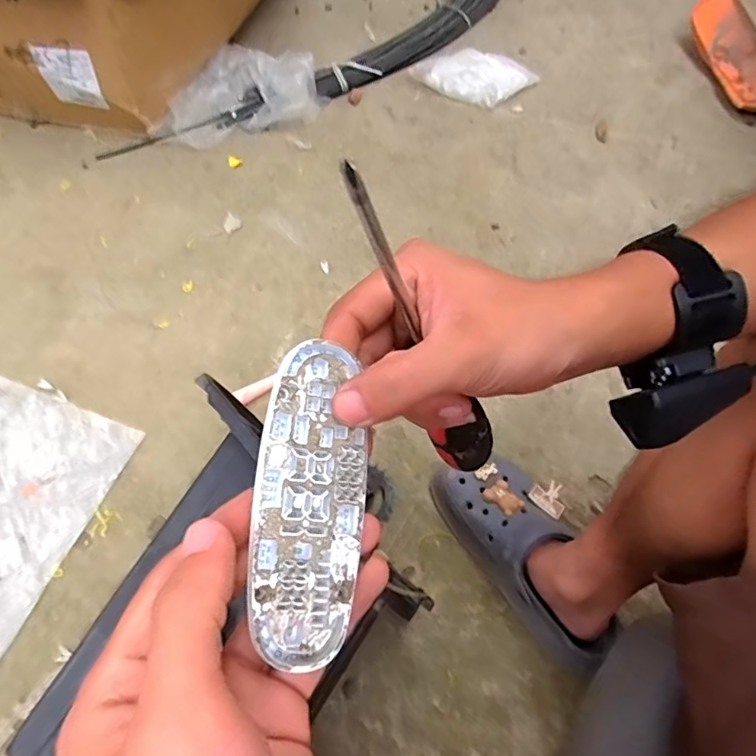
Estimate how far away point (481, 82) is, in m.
1.013
